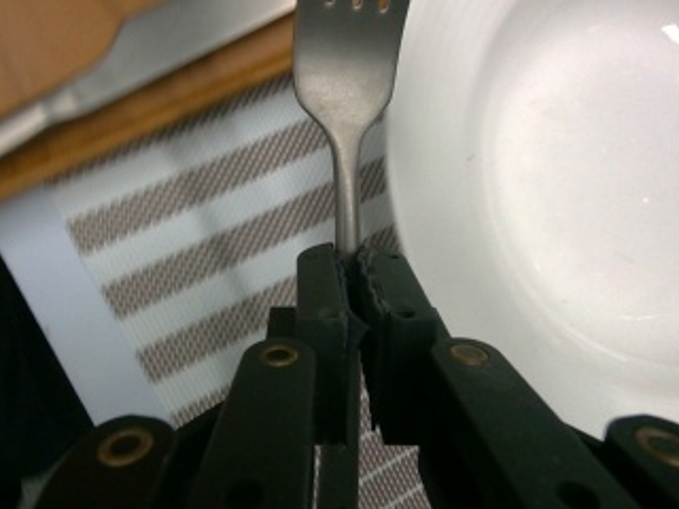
I want the depth gap: how far behind the metal fork located at (342, 85) is the surface at (66, 39)? Measure in metres.
=> 0.038
Which is farther out, the white plate located at (603, 191) or the knife located at (105, 73)?
=> white plate
How much distance lies between the knife located at (105, 73) and the white plate located at (603, 191), point to point? Measure in metres.
=> 0.179
Please estimate how far the surface at (663, 51) lies from the metal fork located at (342, 85). Measure in metres.
=> 0.156
